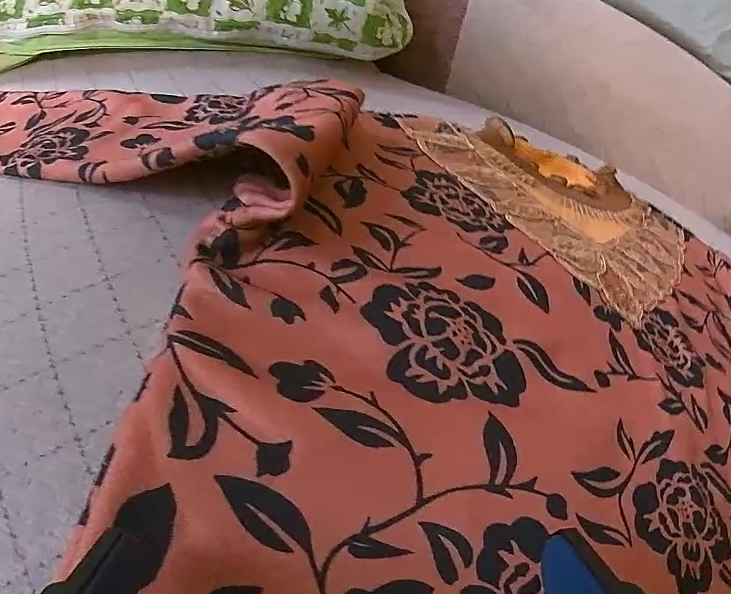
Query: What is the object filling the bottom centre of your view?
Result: It is a piece of clothing with a dark floral print.
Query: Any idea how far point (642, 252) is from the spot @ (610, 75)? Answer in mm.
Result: Roughly 305 millimetres.
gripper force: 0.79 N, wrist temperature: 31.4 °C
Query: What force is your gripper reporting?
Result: My gripper is reporting a force of 0.79 N.
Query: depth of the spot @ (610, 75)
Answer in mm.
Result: Roughly 501 millimetres.
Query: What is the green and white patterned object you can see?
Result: It looks like a pillow.
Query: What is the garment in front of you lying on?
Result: The garment is lying on a light grey quilted surface.
